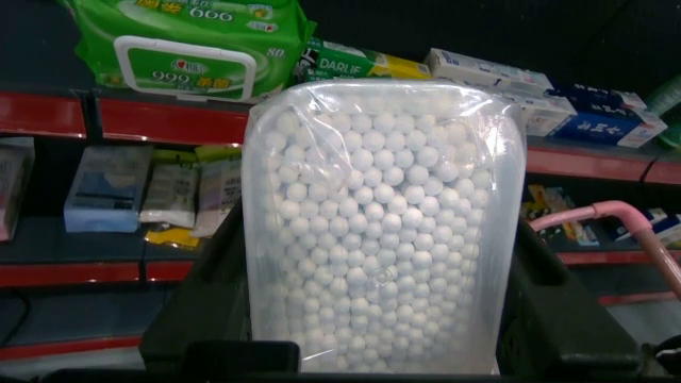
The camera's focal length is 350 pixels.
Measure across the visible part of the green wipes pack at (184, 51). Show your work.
Real size: about 22.4 cm
Edges: (77, 51), (301, 51)
Size in the image = 301 - 77 = 224 px
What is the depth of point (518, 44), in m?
0.69
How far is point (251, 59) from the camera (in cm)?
31.8
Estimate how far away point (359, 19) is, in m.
0.59
